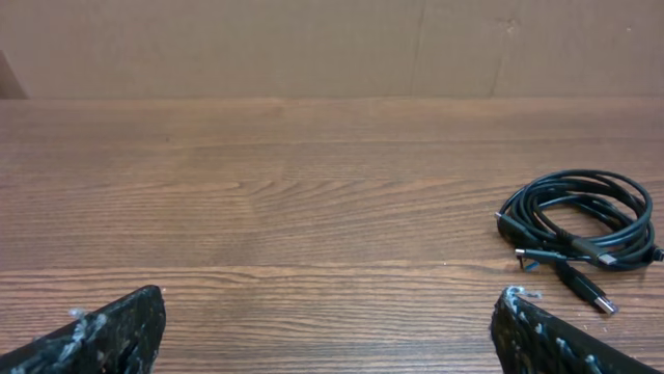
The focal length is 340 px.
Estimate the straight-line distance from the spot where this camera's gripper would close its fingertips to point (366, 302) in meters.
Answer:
0.17

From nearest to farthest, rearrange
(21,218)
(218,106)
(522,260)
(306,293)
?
1. (306,293)
2. (522,260)
3. (21,218)
4. (218,106)

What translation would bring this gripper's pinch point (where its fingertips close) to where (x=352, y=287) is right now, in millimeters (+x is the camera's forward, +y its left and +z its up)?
(173, -16, -45)

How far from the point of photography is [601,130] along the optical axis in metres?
0.49

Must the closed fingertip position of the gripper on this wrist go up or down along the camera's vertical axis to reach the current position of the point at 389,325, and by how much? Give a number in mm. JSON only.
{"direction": "down", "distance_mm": 65}

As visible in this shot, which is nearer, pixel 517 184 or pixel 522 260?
pixel 522 260

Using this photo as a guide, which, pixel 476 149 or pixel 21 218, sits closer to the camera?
pixel 21 218

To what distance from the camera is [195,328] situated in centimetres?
23.8

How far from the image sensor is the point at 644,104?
57.4 cm

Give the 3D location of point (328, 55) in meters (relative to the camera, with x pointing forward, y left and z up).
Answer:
(0.552, 0.009, 0.218)

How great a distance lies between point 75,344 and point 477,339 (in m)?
0.24

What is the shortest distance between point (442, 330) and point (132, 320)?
0.701ft

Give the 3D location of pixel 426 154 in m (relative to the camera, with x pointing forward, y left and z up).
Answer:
(0.435, -0.120, 0.044)

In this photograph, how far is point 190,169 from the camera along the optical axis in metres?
0.40

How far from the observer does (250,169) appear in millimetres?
404

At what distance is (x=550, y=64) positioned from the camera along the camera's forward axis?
0.57m

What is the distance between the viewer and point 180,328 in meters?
0.24

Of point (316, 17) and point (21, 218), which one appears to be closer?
point (21, 218)

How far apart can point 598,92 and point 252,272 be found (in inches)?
26.73

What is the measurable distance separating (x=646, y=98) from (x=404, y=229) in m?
0.60

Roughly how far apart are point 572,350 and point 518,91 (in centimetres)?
63.6

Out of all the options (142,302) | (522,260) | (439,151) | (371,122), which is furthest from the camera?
(371,122)

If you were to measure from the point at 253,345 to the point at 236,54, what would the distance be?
18.38 inches

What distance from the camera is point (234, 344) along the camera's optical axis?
22.9 centimetres

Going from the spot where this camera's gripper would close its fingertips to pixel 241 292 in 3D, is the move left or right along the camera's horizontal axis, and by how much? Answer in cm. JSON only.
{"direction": "left", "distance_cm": 7.1}

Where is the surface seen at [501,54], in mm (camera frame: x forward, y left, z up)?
(561, -282, 224)

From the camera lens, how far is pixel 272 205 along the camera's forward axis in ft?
1.15
